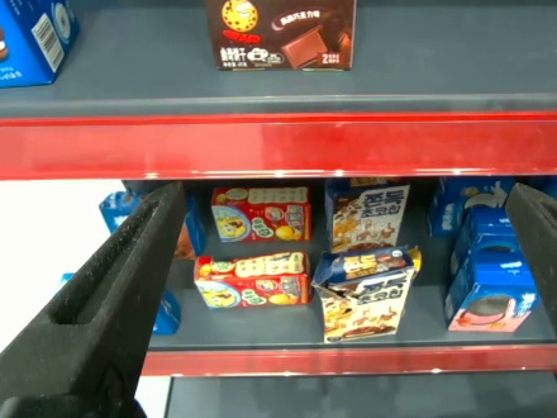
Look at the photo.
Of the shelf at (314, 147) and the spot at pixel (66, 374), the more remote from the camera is the shelf at (314, 147).
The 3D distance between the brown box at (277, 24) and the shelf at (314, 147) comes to 7.7 centimeters.
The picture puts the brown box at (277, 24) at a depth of 25.2 centimeters.
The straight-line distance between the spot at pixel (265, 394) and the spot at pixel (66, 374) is 90.7 centimeters.
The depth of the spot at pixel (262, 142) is 25.7 centimeters.
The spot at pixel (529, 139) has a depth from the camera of 24.5 centimeters.
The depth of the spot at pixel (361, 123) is 24.8 centimeters.
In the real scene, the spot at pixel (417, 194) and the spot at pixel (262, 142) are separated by 49.7 centimeters, point to point.
